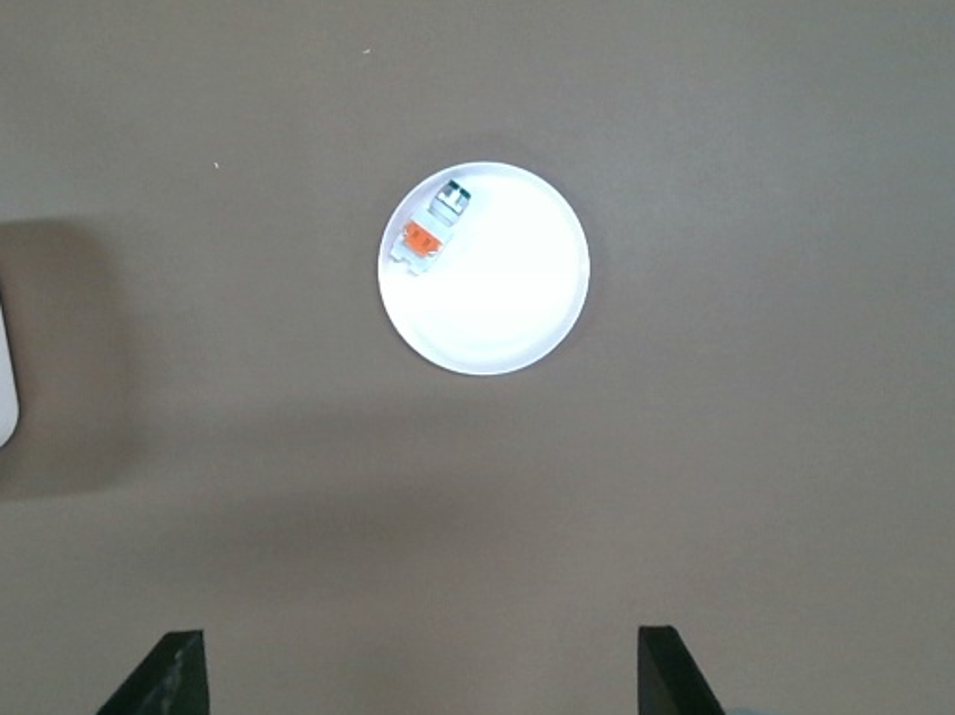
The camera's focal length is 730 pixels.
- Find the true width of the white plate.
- Close to 7.3 inches.
